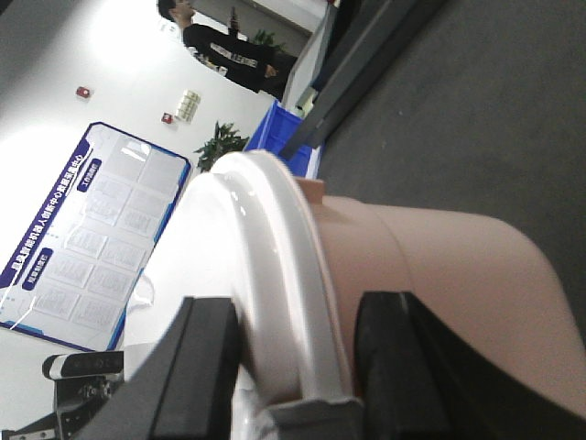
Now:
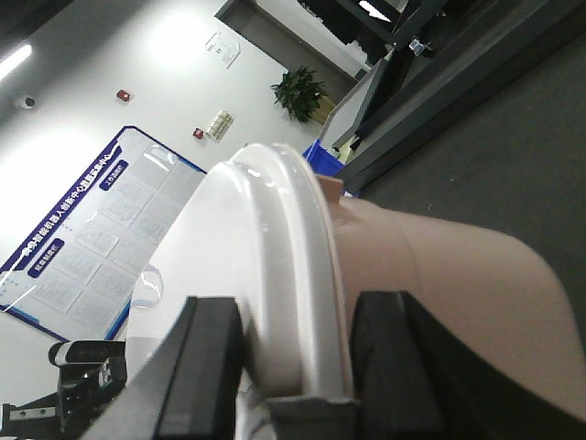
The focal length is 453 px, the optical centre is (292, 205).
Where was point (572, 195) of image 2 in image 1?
[508, 102]
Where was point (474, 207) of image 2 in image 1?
[422, 136]
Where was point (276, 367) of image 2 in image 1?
moved
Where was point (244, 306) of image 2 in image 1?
moved
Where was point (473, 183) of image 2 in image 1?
[420, 112]
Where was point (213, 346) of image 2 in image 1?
on the gripper
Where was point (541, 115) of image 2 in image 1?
[475, 28]
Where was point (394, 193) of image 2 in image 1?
[352, 139]
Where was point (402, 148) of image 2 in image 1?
[353, 92]
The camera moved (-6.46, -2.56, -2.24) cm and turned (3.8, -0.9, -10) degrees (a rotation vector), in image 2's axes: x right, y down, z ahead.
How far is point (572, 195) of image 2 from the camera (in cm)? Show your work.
In image 1: (508, 102)
Lens distortion: small
Corrected for the turn = (508, 102) rotated by (-3.8, 0.9, 10) degrees = (527, 172)
Disparity in x = 527 - 572 = -45 px
Pixels from centre = 527 - 292 = 235 px
Depth = (focal length * move right - pixels from centre * move ahead) / disparity = (453 * (-6.46) - 235 * (-2.24)) / (-45) = (-2926.38 - (-526.4)) / (-45) = -2399.98 / (-45) = 53.3 cm
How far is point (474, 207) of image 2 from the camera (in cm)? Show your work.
In image 1: (422, 136)
Lens distortion: small
Corrected for the turn = (422, 136) rotated by (-3.8, 0.9, 10) degrees = (436, 190)
Disparity in x = 436 - 474 = -38 px
Pixels from centre = 436 - 292 = 144 px
Depth = (focal length * move right - pixels from centre * move ahead) / disparity = (453 * (-6.46) - 144 * (-2.24)) / (-38) = (-2926.38 - (-322.56)) / (-38) = -2603.82 / (-38) = 68.5 cm
